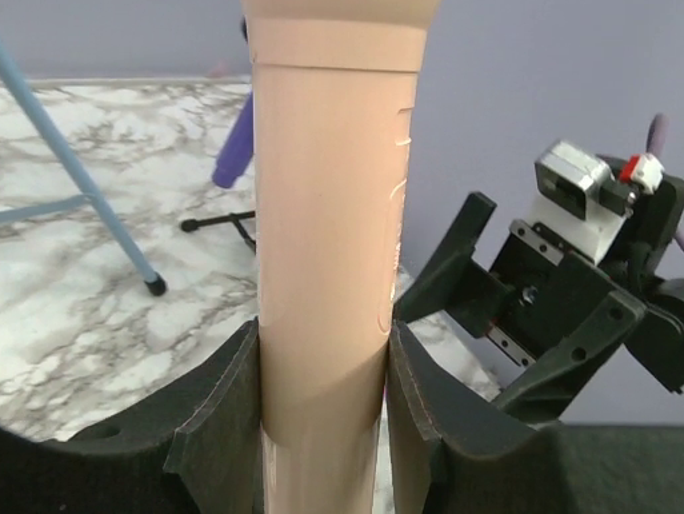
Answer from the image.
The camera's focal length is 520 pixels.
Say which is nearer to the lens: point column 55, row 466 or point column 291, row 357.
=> point column 55, row 466
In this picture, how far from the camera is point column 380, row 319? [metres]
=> 0.124 metres
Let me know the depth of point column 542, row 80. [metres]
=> 0.677 metres
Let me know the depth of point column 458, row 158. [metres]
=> 0.782 metres
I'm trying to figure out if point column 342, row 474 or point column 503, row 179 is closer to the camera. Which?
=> point column 342, row 474
